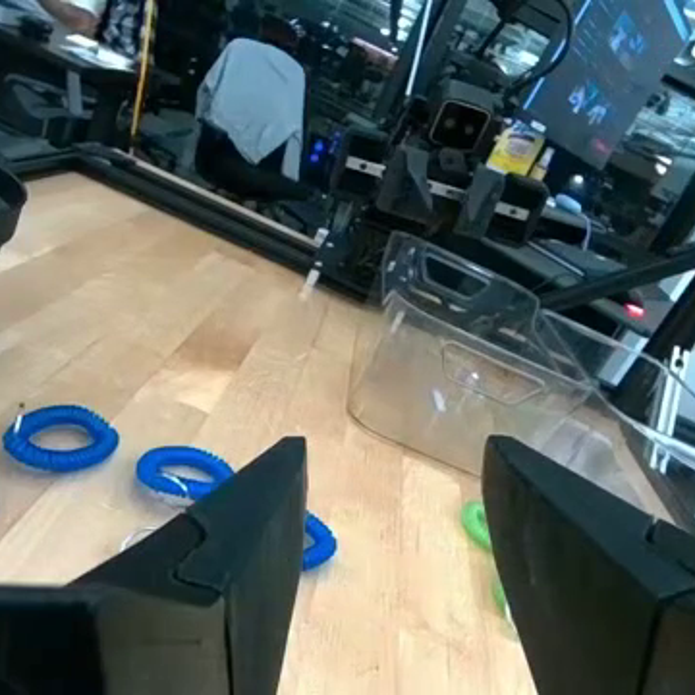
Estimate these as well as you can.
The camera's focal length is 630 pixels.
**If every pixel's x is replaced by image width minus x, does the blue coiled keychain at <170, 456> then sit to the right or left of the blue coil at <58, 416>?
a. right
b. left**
b.

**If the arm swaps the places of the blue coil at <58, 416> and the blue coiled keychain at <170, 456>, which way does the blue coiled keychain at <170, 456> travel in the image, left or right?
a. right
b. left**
b.

